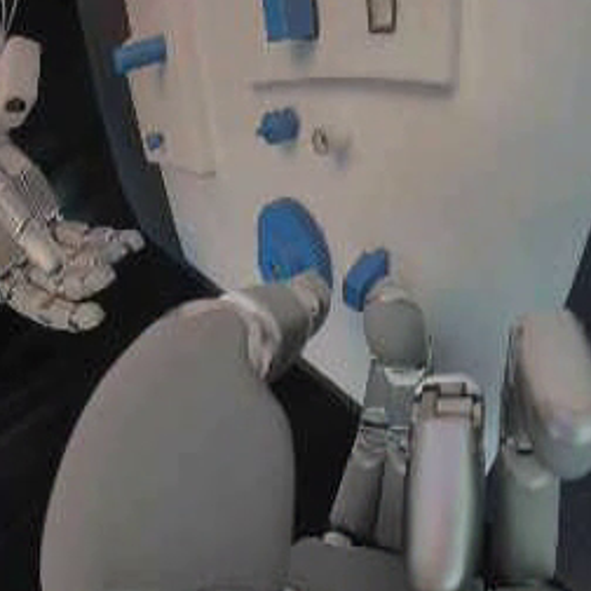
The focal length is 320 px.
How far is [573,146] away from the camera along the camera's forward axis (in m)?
0.08

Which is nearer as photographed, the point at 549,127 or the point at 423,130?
the point at 549,127

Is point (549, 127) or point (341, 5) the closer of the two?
point (549, 127)

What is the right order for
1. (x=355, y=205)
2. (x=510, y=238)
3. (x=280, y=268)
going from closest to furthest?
(x=510, y=238) → (x=355, y=205) → (x=280, y=268)

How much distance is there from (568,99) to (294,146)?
0.455ft

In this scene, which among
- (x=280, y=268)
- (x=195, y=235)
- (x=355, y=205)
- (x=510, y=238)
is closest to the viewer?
(x=510, y=238)

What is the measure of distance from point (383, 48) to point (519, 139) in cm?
5.6

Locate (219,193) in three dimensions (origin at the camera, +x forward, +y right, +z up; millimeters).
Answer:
(277, -67, 73)

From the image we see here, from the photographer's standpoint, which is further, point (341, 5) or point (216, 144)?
point (216, 144)

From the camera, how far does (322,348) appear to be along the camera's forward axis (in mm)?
245

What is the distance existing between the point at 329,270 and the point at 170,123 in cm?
19.7

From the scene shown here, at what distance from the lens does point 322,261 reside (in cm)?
19.4

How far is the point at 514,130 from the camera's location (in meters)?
0.09

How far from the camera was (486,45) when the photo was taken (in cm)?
8.4

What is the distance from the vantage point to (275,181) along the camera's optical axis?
0.21 metres

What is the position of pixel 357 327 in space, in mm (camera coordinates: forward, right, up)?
(200, 39, -16)

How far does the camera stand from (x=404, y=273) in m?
0.16

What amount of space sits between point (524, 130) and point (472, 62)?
0.03 metres

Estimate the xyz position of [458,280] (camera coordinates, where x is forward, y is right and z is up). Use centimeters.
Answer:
(13.5, 7.3, 0.7)

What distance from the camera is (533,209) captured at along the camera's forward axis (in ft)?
0.32

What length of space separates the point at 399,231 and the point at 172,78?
0.22 m

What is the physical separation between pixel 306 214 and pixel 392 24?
108 mm

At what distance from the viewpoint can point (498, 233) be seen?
111 millimetres
